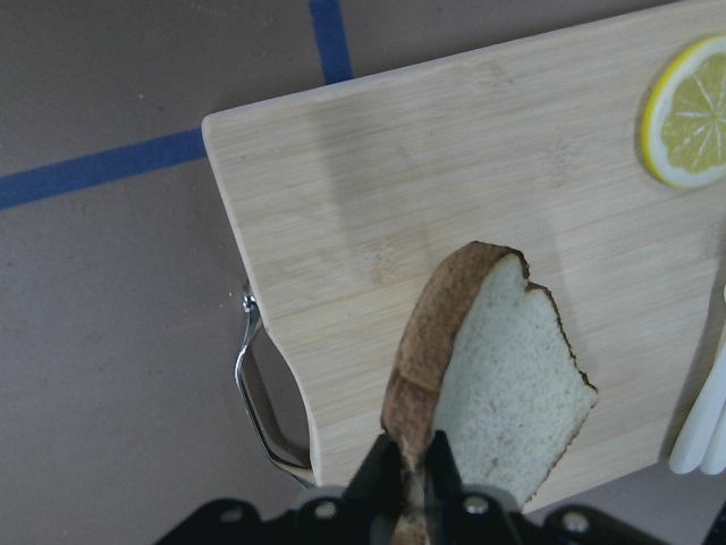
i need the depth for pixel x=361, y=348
20.9cm

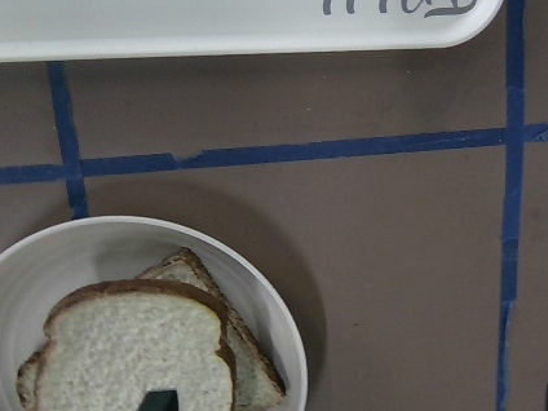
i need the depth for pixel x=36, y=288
34.8cm

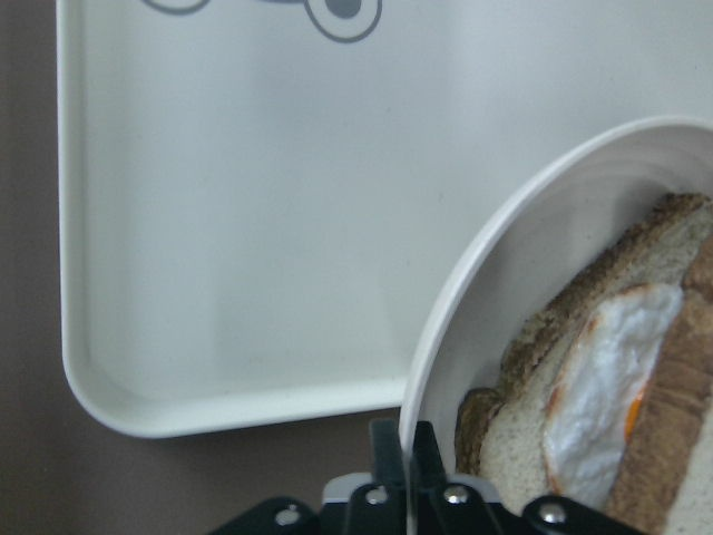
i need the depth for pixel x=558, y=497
10.8cm

